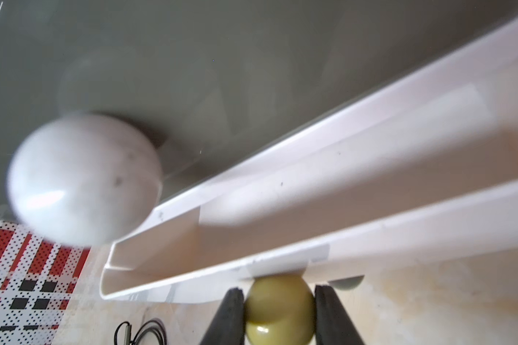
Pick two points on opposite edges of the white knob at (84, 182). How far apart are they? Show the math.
Physical span: about 2.7 cm
Opposite edges: (77, 115), (92, 245)
Apparent span = sqrt((92 - 77)^2 + (245 - 115)^2) = 131 px
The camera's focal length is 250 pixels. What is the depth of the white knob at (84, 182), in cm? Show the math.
Distance = focal length * physical span / apparent span = 250 * 2.7 / 131 = 5.2 cm
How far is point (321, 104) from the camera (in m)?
0.057
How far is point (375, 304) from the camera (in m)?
0.170
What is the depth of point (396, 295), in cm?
16.4
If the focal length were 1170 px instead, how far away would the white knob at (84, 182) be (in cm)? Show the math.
Distance = focal length * physical span / apparent span = 1170 * 2.7 / 131 = 24.1 cm
